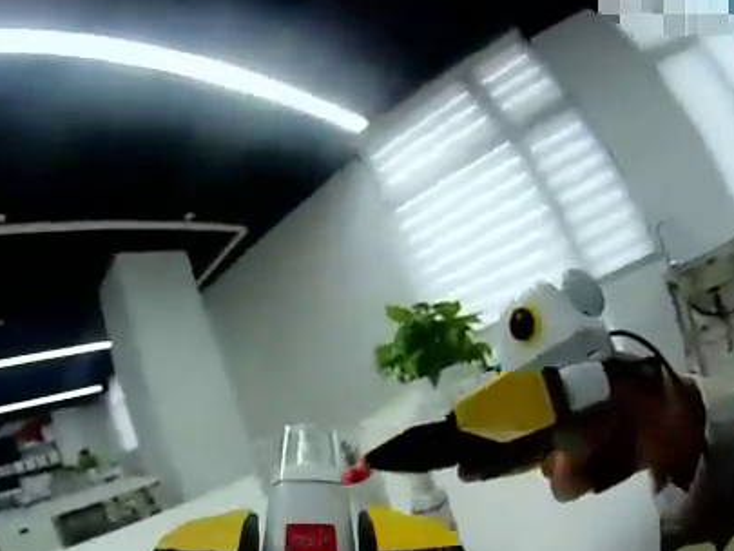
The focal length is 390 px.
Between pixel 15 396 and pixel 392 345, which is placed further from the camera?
pixel 15 396

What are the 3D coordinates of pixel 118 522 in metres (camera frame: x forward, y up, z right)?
(2.077, -1.913, -1.912)

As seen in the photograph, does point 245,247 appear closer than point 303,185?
No

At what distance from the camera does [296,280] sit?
336.1cm

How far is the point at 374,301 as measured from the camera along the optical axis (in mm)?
2943

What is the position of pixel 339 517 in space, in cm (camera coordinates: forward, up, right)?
(9.4, -6.8, -0.6)

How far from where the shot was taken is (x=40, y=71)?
4.044 feet

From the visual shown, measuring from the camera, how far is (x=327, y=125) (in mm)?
2777

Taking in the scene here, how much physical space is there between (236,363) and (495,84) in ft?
11.613

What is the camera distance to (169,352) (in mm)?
2618

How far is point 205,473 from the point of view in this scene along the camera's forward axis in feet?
7.678

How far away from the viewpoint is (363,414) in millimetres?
2957

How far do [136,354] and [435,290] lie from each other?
2266mm

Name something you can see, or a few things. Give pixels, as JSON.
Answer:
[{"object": "red collar", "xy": [359, 473]}]

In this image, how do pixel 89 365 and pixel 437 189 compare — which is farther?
pixel 89 365

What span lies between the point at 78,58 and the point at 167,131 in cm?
101.9

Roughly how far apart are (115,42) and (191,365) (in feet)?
7.732

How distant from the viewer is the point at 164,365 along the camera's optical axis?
253.7 centimetres
